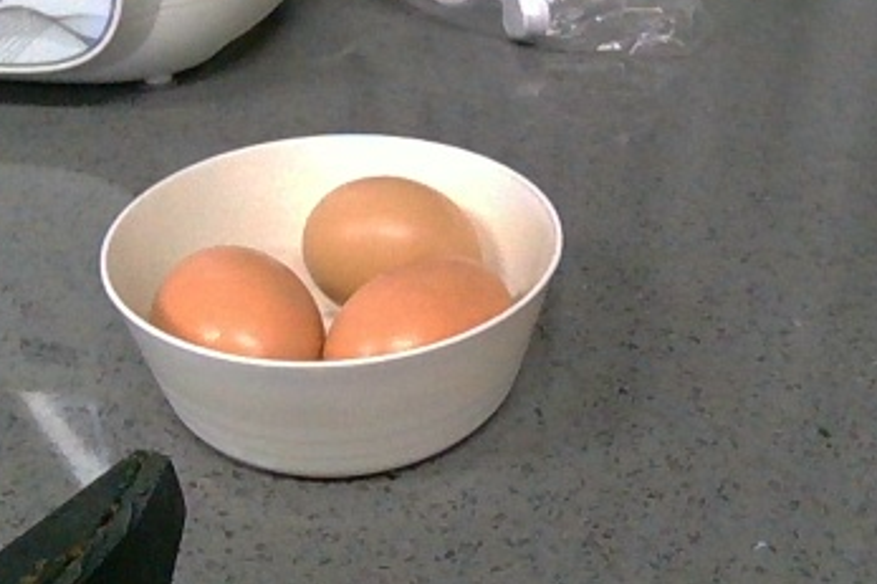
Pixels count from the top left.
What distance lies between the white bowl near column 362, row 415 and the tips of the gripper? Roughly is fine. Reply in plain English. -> Close to 14 cm.
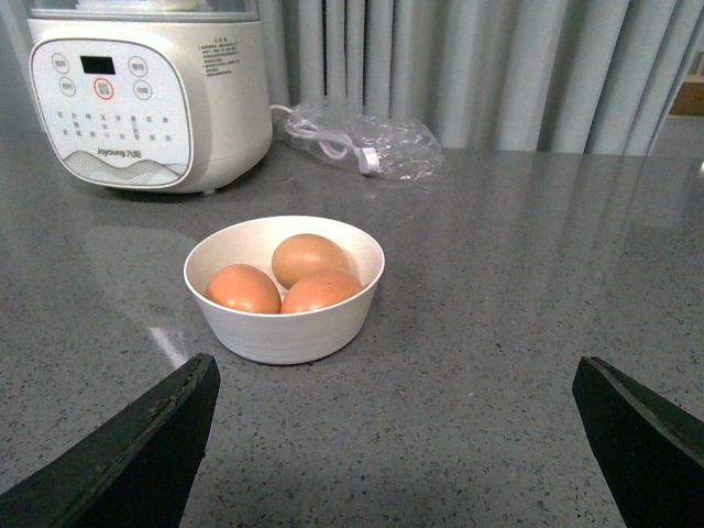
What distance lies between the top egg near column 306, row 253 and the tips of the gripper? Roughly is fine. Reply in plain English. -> Close to 19 cm.
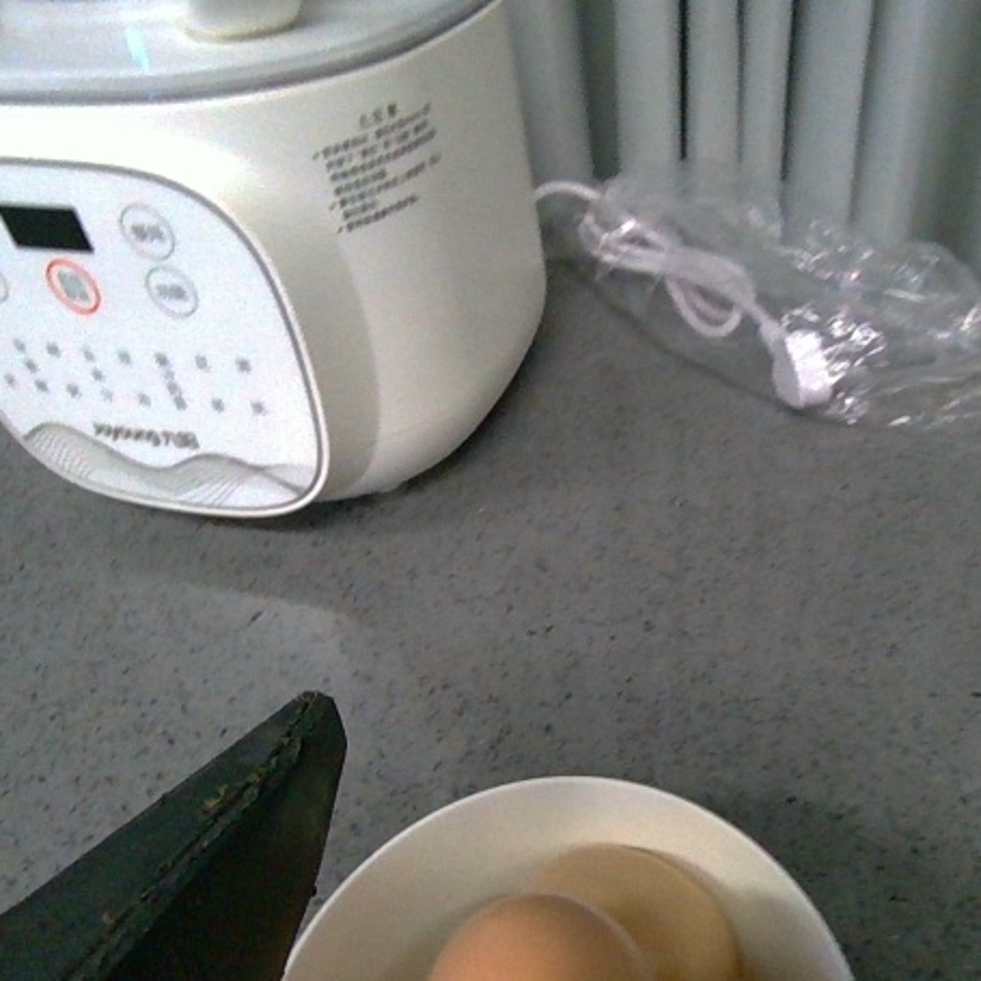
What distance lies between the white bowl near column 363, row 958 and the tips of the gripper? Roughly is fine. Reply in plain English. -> Close to 13 cm.
